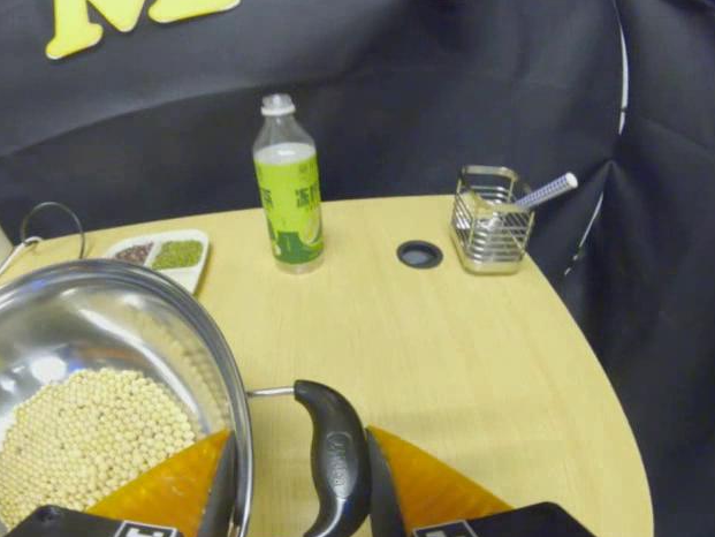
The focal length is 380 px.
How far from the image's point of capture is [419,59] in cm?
52.6

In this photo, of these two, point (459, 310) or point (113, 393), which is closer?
point (113, 393)

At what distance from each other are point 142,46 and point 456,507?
0.705 meters

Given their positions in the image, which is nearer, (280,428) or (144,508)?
(144,508)

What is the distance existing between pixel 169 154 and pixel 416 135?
433mm

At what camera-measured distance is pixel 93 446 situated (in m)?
0.158

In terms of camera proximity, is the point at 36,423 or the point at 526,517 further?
the point at 36,423

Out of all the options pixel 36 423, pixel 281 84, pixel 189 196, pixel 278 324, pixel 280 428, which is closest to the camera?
pixel 36 423

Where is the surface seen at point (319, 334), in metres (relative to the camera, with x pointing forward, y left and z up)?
(0.346, 0.035, -0.071)

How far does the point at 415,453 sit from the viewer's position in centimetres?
11.8

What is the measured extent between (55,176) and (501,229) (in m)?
0.752

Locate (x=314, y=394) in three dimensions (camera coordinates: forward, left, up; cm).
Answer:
(14.0, 1.6, -5.7)

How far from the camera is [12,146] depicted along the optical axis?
1.438ft

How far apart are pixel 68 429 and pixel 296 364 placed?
7.88 inches

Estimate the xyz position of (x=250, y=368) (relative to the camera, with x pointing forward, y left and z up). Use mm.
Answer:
(310, 94, -101)

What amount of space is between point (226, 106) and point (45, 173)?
1.278 ft

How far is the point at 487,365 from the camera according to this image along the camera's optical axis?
315mm

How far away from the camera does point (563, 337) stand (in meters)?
0.339

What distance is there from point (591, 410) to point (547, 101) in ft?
2.031

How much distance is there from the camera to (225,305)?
37.4 centimetres

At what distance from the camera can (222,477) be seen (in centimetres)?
9.7

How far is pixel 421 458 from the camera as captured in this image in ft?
0.377

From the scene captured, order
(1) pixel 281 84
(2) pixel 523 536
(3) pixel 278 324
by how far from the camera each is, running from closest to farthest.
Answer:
1. (2) pixel 523 536
2. (3) pixel 278 324
3. (1) pixel 281 84
